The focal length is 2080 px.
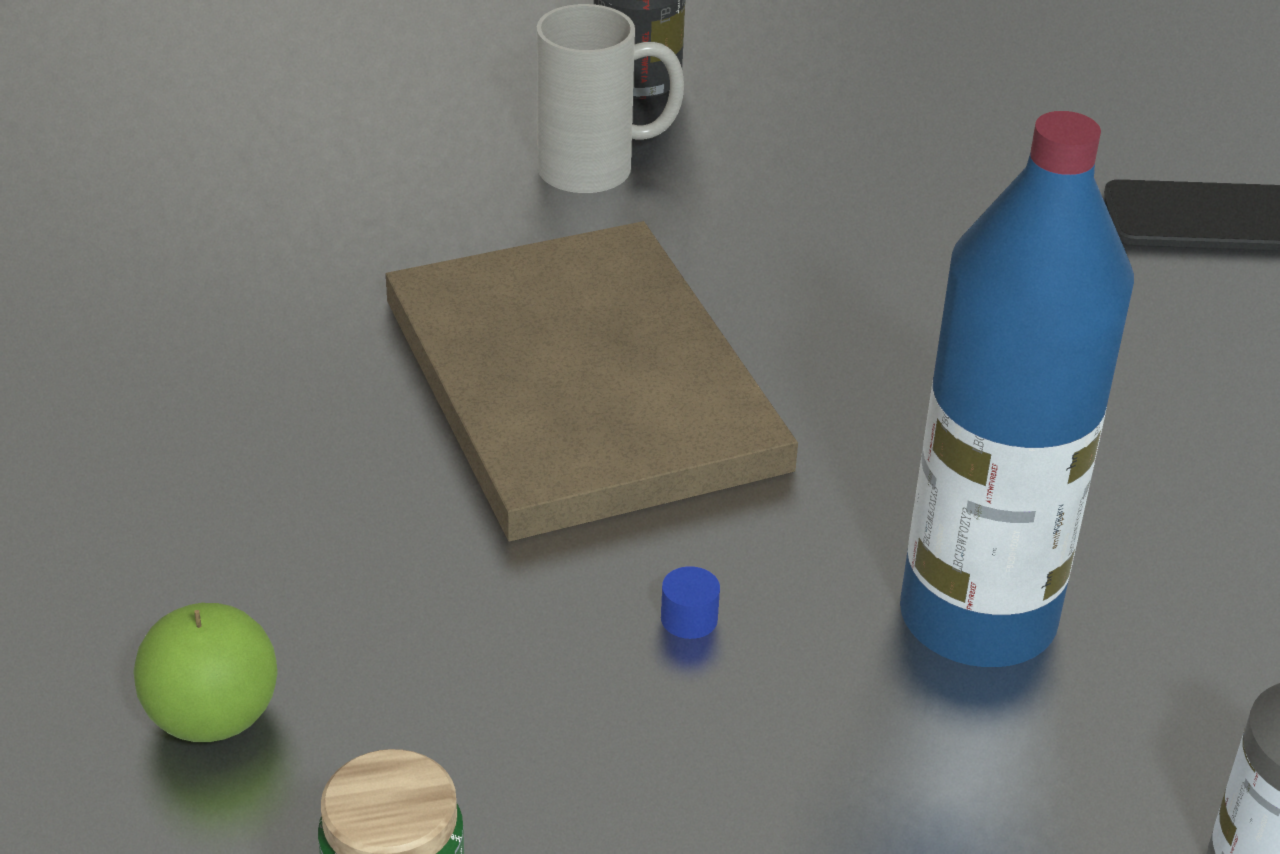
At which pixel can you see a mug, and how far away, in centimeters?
(593, 96), 141.9 centimeters

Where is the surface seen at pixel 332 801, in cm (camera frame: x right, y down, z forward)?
(-13.0, 15.9, 88.4)

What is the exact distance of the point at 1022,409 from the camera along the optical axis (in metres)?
1.010

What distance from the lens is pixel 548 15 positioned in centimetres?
143.4

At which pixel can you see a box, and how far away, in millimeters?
[585, 379], 1268 millimeters

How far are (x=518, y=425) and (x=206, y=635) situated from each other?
0.265 metres

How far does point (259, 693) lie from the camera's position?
1044 mm

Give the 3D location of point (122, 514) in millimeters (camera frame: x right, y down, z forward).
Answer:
(-298, 50, 1199)

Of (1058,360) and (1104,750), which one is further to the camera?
(1104,750)

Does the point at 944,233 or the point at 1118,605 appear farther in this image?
the point at 944,233

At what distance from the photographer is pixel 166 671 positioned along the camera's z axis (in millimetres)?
1028

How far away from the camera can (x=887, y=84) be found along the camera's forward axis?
5.236 ft

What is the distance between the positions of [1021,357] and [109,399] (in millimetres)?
583

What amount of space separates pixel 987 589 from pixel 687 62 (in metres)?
0.657

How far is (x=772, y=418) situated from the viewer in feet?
4.081

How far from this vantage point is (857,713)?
1095mm

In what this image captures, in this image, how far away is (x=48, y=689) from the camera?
1.093 m

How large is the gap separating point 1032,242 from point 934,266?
1.449 feet

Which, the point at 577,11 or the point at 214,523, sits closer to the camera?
the point at 214,523
